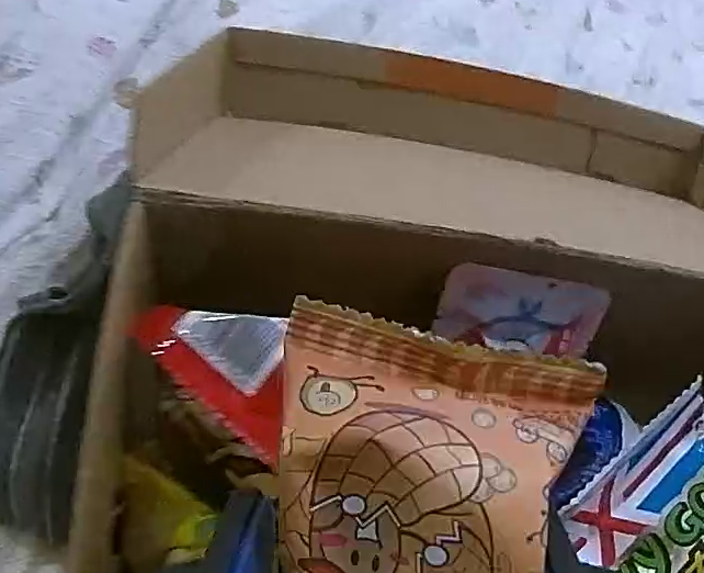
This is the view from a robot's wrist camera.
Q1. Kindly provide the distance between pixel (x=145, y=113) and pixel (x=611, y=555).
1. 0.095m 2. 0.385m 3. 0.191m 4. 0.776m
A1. 3. 0.191m

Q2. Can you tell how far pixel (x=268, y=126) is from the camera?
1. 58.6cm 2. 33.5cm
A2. 2. 33.5cm

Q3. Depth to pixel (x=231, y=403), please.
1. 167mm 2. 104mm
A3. 1. 167mm

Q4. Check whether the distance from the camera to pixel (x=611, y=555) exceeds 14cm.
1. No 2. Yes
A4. 2. Yes

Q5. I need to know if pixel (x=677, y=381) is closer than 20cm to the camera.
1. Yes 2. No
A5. 2. No

